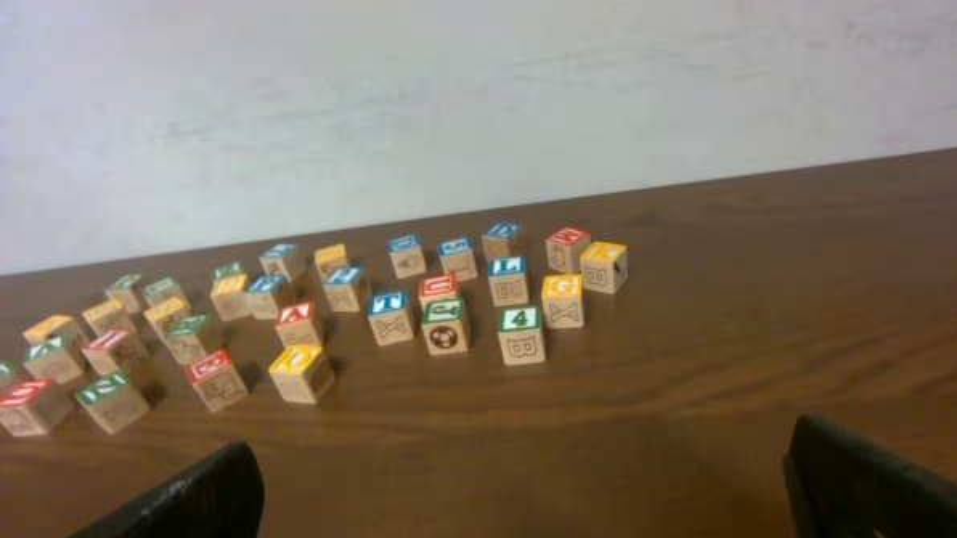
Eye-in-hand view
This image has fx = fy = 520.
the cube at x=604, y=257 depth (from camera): 0.424 metres
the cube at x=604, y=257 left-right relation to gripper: Right
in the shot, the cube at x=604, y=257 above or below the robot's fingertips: Above
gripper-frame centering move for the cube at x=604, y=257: 0.076 metres to the right, then 0.083 metres down
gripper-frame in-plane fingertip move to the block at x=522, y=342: 0.008 metres to the right, then 0.117 metres down
